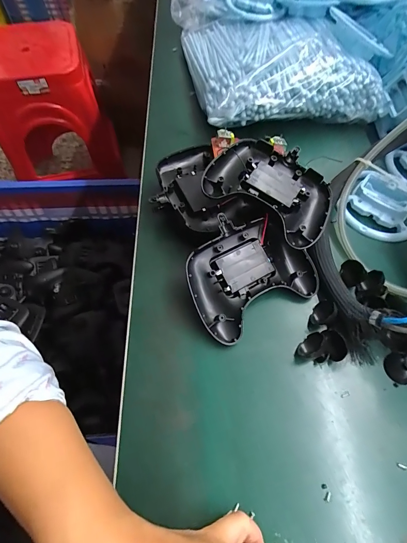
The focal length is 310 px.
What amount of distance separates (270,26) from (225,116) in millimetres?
249

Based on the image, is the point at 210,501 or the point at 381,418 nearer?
the point at 210,501

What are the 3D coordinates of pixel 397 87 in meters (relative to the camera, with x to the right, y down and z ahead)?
(0.259, -0.245, 0.409)

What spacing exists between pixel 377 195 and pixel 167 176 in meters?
0.240

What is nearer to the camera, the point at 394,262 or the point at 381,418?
the point at 381,418

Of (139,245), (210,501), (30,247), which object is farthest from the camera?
(30,247)

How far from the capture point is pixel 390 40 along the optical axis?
44.1cm

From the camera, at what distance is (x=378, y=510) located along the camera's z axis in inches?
8.79

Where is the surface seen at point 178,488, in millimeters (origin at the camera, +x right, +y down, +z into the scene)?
(-18, 158, 224)

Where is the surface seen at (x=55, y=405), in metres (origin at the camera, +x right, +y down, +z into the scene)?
(-0.097, 0.087, 0.200)

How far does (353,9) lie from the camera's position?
1.712ft

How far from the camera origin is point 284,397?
0.852 ft

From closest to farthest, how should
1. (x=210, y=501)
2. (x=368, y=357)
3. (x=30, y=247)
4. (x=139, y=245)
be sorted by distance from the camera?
(x=210, y=501), (x=368, y=357), (x=139, y=245), (x=30, y=247)

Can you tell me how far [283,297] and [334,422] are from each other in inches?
4.49

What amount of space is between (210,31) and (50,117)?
814 mm

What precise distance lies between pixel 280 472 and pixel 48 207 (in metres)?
0.923

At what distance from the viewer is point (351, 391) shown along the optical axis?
0.263 meters

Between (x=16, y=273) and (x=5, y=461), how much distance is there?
2.570 feet

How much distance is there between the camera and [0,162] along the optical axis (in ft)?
5.432

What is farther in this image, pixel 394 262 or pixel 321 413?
pixel 394 262

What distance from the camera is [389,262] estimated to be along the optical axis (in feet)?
1.102

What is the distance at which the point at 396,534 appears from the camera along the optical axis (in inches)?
8.56

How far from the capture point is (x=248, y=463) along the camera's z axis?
23.6 centimetres
